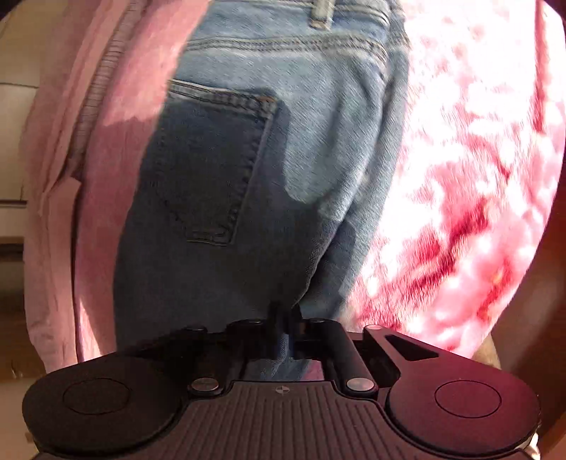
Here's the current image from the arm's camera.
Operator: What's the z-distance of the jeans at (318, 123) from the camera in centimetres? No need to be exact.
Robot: 13 centimeters
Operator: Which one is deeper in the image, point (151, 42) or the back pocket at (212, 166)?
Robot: point (151, 42)
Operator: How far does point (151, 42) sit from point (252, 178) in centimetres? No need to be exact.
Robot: 49 centimeters
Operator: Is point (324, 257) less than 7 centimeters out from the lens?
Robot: no
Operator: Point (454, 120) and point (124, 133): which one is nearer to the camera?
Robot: point (454, 120)
